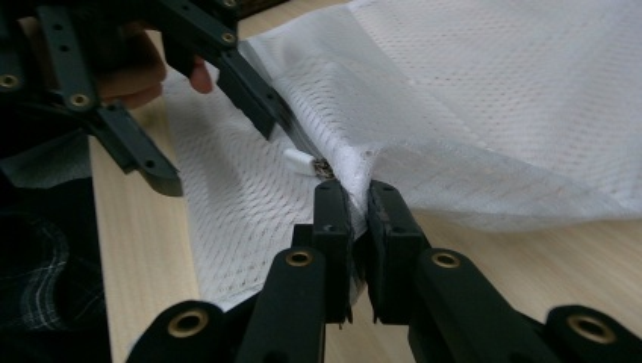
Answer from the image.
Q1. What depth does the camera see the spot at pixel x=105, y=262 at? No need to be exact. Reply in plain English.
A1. Maybe 7 inches.

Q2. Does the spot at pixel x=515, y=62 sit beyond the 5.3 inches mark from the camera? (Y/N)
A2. Y.

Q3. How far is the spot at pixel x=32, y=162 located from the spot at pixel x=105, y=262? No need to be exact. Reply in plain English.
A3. Approximately 56 inches.

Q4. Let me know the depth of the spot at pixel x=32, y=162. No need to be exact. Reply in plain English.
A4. Close to 48 inches.

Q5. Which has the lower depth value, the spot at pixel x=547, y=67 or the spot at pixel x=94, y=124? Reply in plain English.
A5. The spot at pixel x=94, y=124 is nearer the lens.

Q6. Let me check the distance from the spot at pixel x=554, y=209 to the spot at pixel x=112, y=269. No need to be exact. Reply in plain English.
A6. Somewhere around 9 inches.

